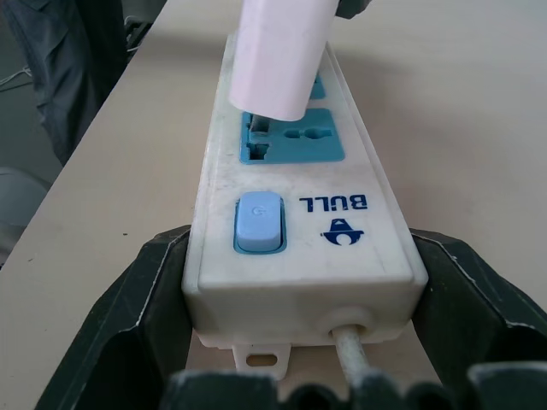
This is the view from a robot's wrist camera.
Hey, which is nearer the camera, the strip located at 294,231 or the blue socket located at 294,136?
The strip

Going by depth from the camera, is the spot at 67,129 the nearer one relative to the spot at 182,324? Write 1 for yes and 0 for no.
0

Which is more close to camera, the spot at 371,183 or the spot at 284,284?
The spot at 284,284

Quick one: depth of the charger located at 278,55 in centimetres? No need to be exact. Don't use digits.
Eight centimetres

how far between the charger located at 278,55 and the blue socket located at 294,136
Use centimetres. No need to be exact. Don't use digits.
Four centimetres

What's the range from the camera to the spot at 289,13 in centimetres? No need to be exact. Don't use digits.
Seven centimetres

What's the distance from my viewpoint to the spot at 180,340 in centimetres? No need to be exact. Don't use digits.
Seven centimetres

